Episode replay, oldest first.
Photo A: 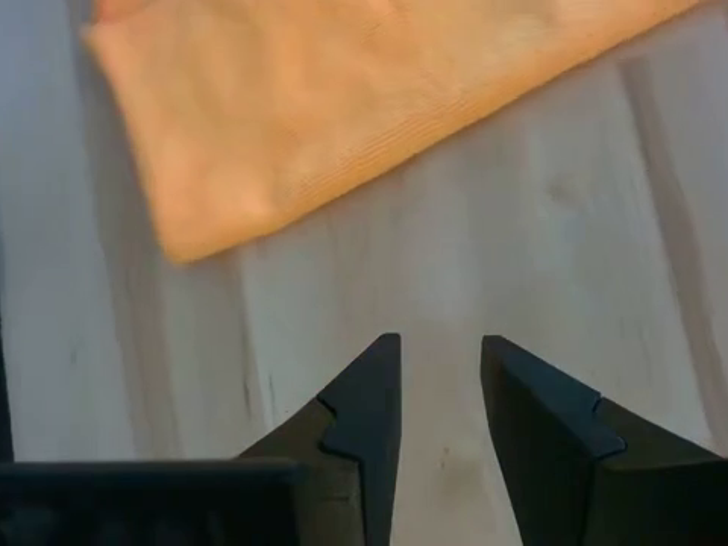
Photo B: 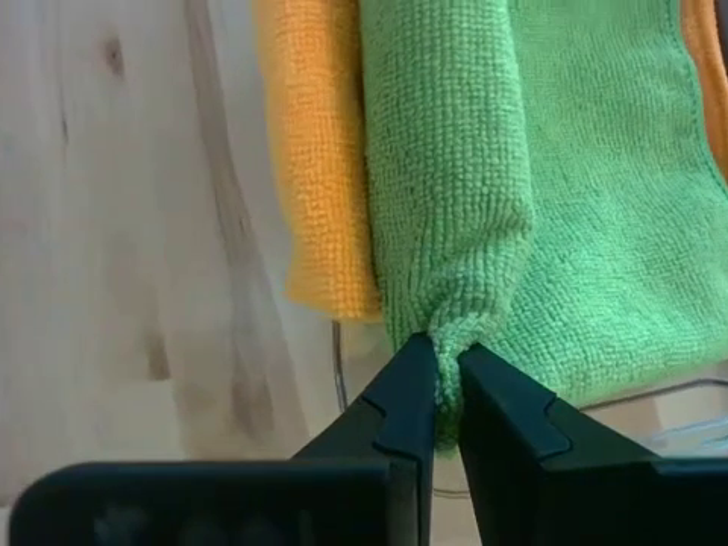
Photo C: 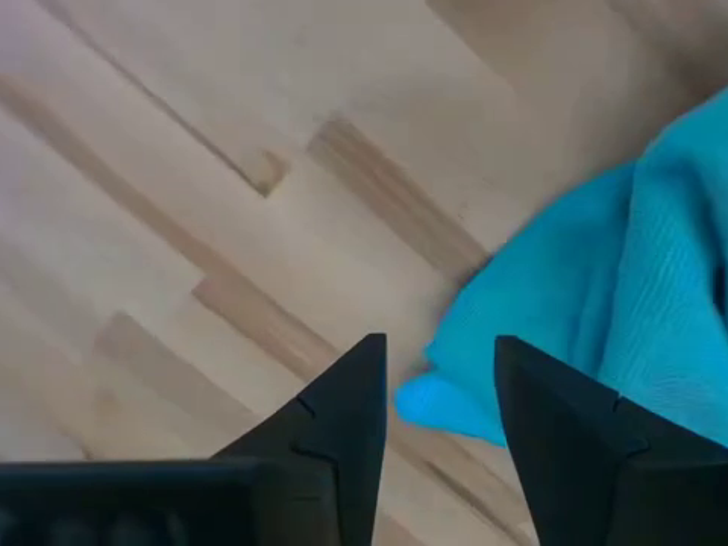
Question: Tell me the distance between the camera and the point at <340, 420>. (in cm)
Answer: Looks like 6.8cm.

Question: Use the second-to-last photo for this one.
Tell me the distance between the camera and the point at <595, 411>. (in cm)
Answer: Roughly 21.7cm from the viewpoint.

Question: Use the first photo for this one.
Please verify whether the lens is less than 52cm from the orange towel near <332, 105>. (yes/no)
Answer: Yes.

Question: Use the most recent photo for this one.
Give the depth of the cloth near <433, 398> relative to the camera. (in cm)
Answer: Estimated at 19.3cm.

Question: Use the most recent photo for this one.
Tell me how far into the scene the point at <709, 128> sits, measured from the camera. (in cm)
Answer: About 11.8cm.

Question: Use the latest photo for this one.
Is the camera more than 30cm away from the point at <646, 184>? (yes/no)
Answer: No.

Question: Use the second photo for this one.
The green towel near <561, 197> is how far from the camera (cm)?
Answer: Depth: 15.4cm.

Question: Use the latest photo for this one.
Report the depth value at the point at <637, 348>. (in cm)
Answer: I'd say 14.0cm.

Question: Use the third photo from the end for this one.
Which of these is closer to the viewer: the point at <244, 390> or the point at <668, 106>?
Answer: It's the point at <668, 106>.

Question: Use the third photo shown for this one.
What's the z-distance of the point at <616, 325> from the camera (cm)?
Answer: Roughly 14.3cm from the viewpoint.

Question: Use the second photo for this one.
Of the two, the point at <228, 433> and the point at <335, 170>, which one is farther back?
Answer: The point at <228, 433> is more distant.

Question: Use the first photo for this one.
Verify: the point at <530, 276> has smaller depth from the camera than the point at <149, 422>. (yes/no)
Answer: Yes.

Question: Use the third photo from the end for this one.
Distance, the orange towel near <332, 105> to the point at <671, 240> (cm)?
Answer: My estimate is 15.1cm.

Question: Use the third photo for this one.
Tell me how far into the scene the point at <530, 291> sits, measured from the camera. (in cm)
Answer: The camera is 17.4cm from the point at <530, 291>.

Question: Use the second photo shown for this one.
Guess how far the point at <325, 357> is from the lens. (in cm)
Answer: Roughly 22.9cm.

